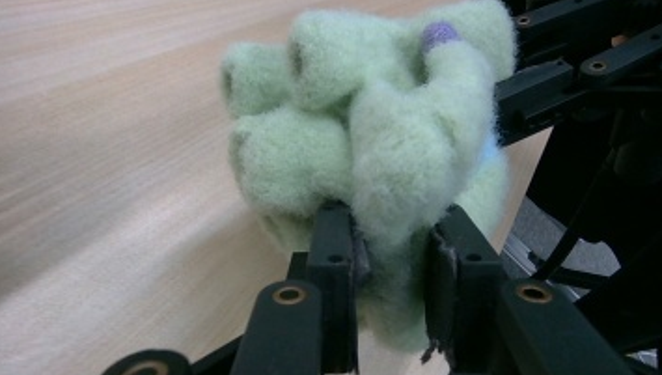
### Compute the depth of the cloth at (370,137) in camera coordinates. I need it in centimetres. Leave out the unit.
8.3

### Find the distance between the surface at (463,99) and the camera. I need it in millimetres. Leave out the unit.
85

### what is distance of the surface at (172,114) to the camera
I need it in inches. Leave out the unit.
6.9

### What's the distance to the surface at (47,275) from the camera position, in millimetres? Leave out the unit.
124

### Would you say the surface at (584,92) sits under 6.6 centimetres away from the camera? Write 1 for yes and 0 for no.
0

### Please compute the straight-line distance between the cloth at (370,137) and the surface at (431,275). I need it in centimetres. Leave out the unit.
3.3

